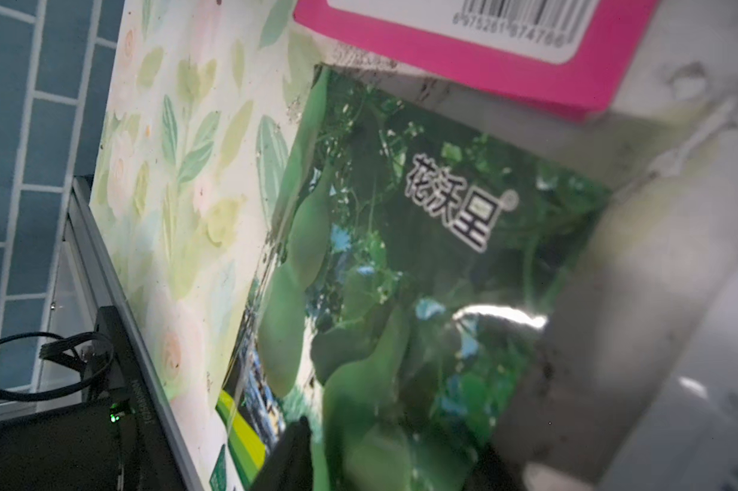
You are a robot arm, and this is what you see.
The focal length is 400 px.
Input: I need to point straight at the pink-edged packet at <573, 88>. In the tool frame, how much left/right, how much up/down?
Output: Aligning the claw with the pink-edged packet at <573, 88> in the gripper's frame takes 1.6 in right and 2.8 in up.
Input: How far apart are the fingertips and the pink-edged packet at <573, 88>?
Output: The pink-edged packet at <573, 88> lies roughly 3.3 in from the fingertips.
